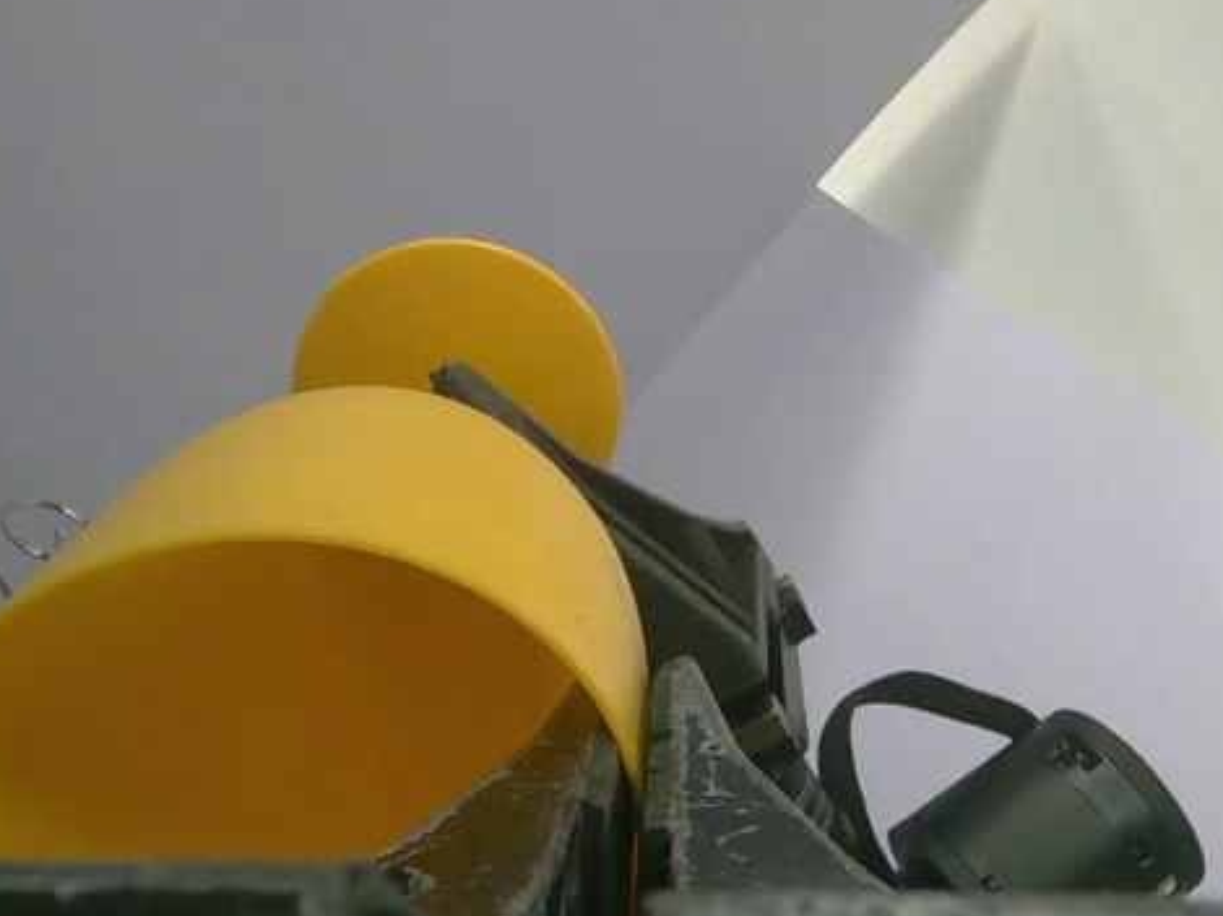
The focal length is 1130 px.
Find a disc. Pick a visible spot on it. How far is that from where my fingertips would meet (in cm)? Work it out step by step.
Where the fingertips would meet: at (650, 680), depth ≈ 14.9 cm
Disc: at (451, 300), depth ≈ 24.6 cm
Ahead = object depth - fingertip depth = 24.6 - 14.9 = 9.7 cm
Right of the fingertips ≈ -4.8 cm
Down from the fingertips ≈ -7.2 cm
Straight-line distance = √(ahead² + right² + down²) = √(9.7² + (-4.8)² + (-7.2)²) = 13.0 cm
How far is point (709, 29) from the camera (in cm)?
86.5
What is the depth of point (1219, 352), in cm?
95.9
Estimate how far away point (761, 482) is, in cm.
101.7
